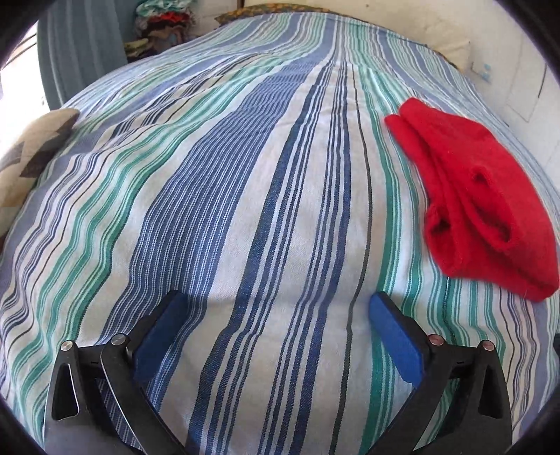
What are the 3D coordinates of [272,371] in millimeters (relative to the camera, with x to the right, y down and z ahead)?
(-2, 58, 75)

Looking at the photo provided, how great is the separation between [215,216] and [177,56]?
0.771m

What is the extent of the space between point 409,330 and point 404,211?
3.10 inches

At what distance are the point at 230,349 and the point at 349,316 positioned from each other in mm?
54

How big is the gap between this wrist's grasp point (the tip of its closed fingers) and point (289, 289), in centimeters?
4.0

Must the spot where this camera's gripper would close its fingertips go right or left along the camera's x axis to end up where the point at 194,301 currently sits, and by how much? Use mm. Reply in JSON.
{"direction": "left", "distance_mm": 38}

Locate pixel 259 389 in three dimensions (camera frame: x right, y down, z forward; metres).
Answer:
(-0.007, 0.065, 0.071)

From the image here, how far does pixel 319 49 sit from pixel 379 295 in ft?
2.898

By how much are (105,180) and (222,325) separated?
0.140m

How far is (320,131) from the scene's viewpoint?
16.1 centimetres

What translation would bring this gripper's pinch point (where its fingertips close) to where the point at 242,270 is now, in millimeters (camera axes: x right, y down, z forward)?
(-15, -17, -36)

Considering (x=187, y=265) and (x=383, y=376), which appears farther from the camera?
(x=187, y=265)

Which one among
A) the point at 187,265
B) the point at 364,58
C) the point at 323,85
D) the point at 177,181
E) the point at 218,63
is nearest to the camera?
the point at 187,265

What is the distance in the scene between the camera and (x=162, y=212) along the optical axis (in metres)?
0.109

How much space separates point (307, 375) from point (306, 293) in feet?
0.120

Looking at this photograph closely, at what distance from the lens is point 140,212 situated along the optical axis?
0.353 ft

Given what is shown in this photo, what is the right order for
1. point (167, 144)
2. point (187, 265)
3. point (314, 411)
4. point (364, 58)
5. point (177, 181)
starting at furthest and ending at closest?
point (364, 58) → point (167, 144) → point (177, 181) → point (187, 265) → point (314, 411)

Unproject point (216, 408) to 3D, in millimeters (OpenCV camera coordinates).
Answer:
(-25, 74, 64)

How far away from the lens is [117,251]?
0.093 metres

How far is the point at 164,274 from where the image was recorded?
94 mm

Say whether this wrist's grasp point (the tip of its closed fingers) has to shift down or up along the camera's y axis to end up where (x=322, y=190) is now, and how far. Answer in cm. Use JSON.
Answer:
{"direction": "up", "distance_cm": 5.7}

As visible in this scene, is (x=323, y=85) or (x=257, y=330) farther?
(x=323, y=85)

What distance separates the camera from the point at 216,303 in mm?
90

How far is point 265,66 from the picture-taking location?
11.79 inches

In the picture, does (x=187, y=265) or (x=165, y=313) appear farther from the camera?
(x=187, y=265)

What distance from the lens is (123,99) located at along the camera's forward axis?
0.240 metres

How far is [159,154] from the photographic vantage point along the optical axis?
14.0 cm
